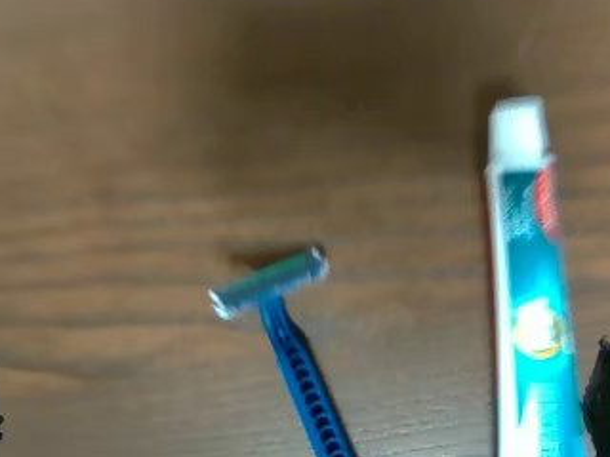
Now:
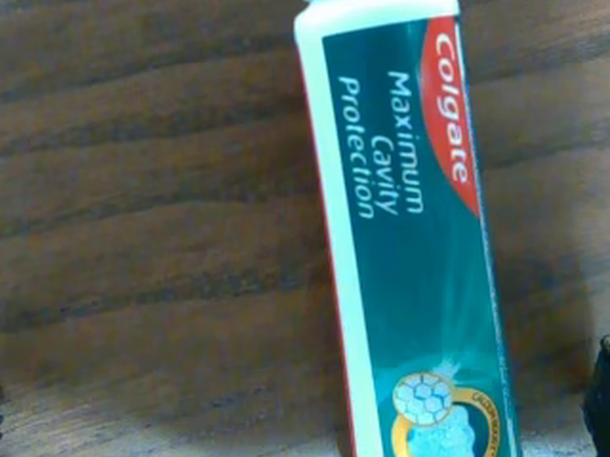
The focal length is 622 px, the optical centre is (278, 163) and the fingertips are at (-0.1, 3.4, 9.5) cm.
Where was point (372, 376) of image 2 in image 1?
[510, 300]
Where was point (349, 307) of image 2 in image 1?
[501, 273]
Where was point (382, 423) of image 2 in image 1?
[511, 323]
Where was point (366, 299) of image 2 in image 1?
[509, 270]
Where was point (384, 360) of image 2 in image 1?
[516, 294]
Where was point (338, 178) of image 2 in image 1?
[499, 224]
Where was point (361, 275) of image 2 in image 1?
[507, 261]
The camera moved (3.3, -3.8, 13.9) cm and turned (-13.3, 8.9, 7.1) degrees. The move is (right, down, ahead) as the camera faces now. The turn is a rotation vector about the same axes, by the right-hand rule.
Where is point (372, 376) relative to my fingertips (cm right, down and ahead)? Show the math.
In image 1: (510, 300)
Lens distortion: small
With the camera's turn undone = (510, 300) rotated by (13.3, -8.9, -7.1) degrees = (407, 129)
Parallax in y = 129 - 376 = -247 px
Pixels from centre = 129 - 163 = -34 px
Depth = (focal length * move down - pixels from centre * move ahead) / parallax = (622 * (-3.8) - (-34) * 13.9) / (-247) = (-2363.6 - (-472.6)) / (-247) = -1891 / (-247) = 7.7 cm
Right of the camera = (x - centre x) * depth / focal length = (372 - 278) * 7.7 / 622 = 1.2 cm
Down from the camera = (y - centre y) * depth / focal length = (376 - 163) * 7.7 / 622 = 2.6 cm
Offset = (right, down, depth) - fingertips = (1.2, 2.6, 7.7) - (-0.1, 3.4, 9.5) = (1.3, -0.8, -1.8) cm
If I closed now, would that point be between the fingertips? maybe
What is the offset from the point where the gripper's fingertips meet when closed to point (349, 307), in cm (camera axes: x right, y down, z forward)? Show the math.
In image 1: (501, 273)
Lens distortion: small
With the camera's turn undone = (501, 273) rotated by (13.3, -8.9, -7.1) degrees = (398, 105)
Parallax in y = 105 - 307 = -202 px
Pixels from centre = 105 - 163 = -58 px
Depth = (focal length * move down - pixels from centre * move ahead) / parallax = (622 * (-3.8) - (-58) * 13.9) / (-202) = (-2363.6 - (-806.2)) / (-202) = -1557.4 / (-202) = 7.7 cm
Right of the camera = (x - centre x) * depth / focal length = (349 - 278) * 7.7 / 622 = 0.9 cm
Down from the camera = (y - centre y) * depth / focal length = (307 - 163) * 7.7 / 622 = 1.8 cm
Offset = (right, down, depth) - fingertips = (0.9, 1.8, 7.7) - (-0.1, 3.4, 9.5) = (1.0, -1.6, -1.8) cm
If I closed now, would that point be between the fingertips? no
